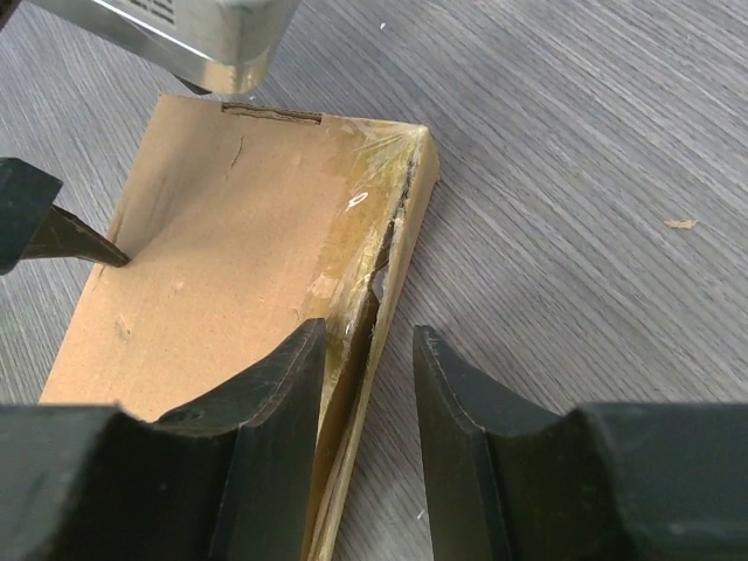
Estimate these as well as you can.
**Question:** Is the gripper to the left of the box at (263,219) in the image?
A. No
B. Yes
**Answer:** A

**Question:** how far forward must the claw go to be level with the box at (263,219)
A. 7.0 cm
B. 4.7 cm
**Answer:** B

